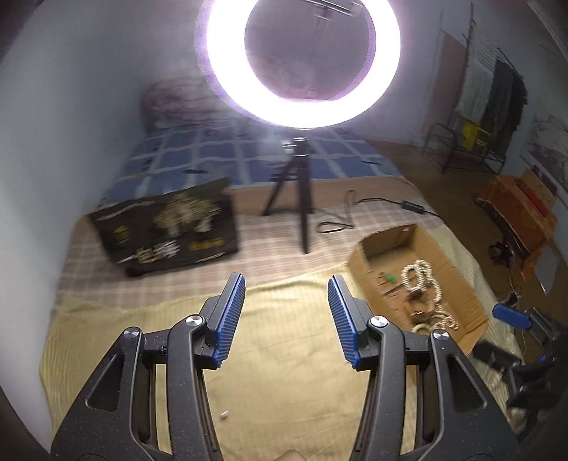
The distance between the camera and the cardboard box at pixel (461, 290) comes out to 11.4 in.
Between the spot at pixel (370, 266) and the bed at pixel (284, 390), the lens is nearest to the bed at pixel (284, 390).
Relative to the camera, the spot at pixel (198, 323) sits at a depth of 2.9 in.
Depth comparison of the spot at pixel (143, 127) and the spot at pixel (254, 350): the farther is the spot at pixel (143, 127).
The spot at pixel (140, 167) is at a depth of 24.6 in.
